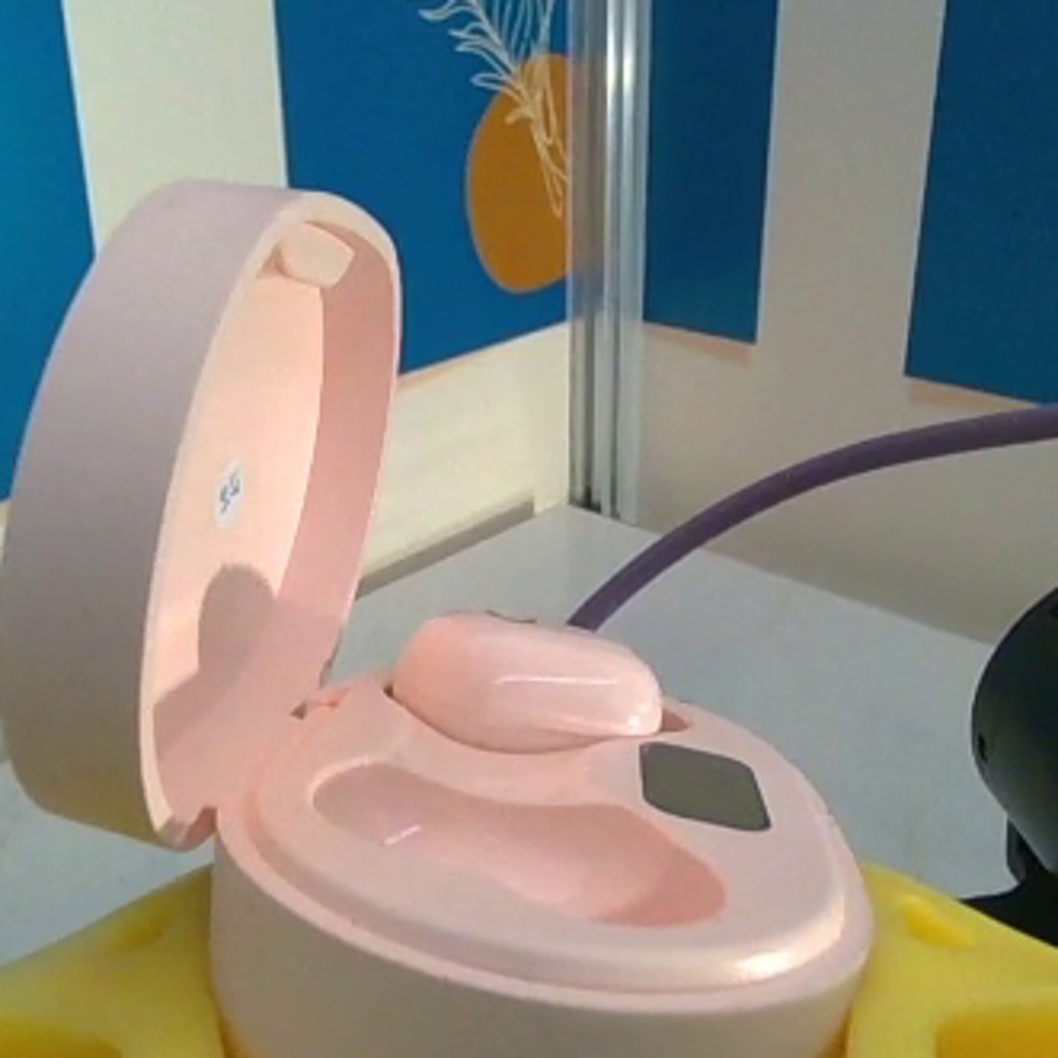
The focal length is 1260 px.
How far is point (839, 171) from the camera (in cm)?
80.2
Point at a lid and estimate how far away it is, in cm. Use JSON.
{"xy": [222, 292], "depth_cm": 6.9}
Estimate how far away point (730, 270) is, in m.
0.878
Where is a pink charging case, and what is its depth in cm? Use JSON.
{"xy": [535, 979], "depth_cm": 5.9}
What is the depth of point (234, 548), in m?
0.096
